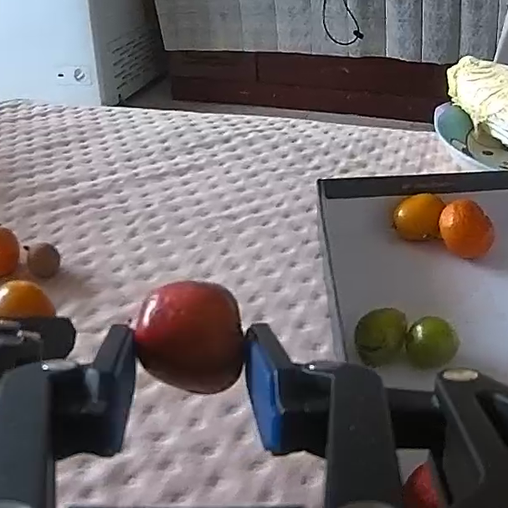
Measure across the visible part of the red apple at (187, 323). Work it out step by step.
Physical size ≈ 2.5 cm
Edge pixels: (186, 280), (191, 392)
Apparent size = √((191 - 186)² + (392 - 280)²) = 112 px
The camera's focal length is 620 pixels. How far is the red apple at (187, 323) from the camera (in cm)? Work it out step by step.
Depth = focal length × physical size / apparent size = 620 × 2.5 / 112 = 13.8 cm
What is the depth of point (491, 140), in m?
0.530
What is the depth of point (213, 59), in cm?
204.0
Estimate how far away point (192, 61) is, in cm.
208.1
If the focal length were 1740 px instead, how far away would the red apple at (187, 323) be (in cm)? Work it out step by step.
Depth = focal length × physical size / apparent size = 1740 × 2.5 / 112 = 38.8 cm
